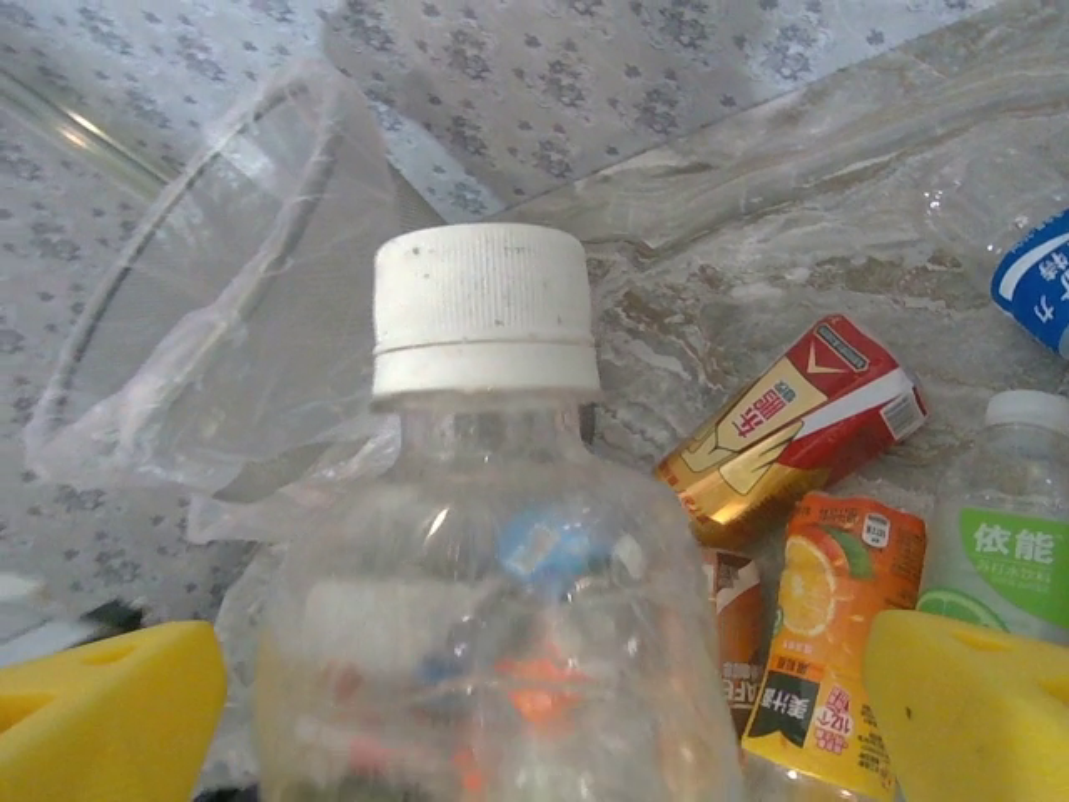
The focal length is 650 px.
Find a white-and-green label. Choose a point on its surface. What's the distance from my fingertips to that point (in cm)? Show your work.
Where the fingertips would meet: pixel (544, 648), depth ~ 9.3 cm
White-and-green label: pixel (1019, 552), depth ~ 25.8 cm
Ahead = object depth - fingertip depth = 25.8 - 9.3 = 16.5 cm
Right of the fingertips ~ 19.2 cm
Down from the fingertips ~ 2.5 cm
Straight-line distance = sqrt(ahead**2 + right**2 + down**2) = sqrt(16.5**2 + 19.2**2 + 2.5**2) = 25.4 cm
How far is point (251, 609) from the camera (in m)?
0.67
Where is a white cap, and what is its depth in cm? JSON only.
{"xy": [1033, 408], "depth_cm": 29.0}
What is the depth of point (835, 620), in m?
0.28
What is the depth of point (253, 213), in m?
0.48
